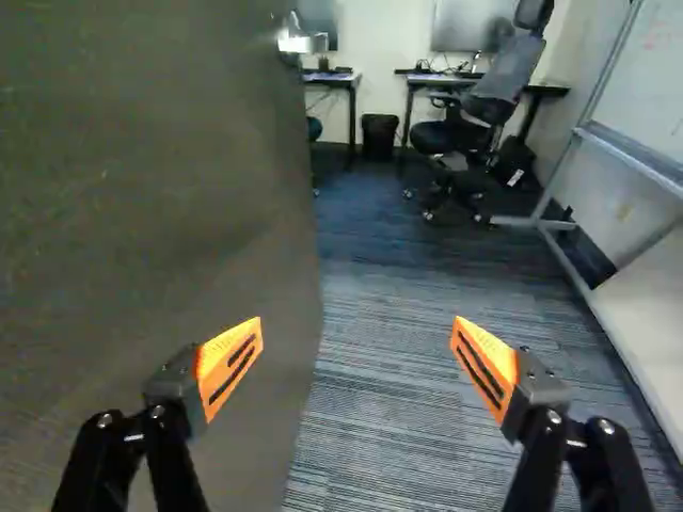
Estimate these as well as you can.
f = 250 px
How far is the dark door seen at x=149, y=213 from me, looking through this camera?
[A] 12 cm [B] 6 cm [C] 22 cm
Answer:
[C]
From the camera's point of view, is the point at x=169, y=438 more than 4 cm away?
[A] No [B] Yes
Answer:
[B]
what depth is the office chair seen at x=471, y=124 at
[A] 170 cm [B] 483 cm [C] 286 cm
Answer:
[A]
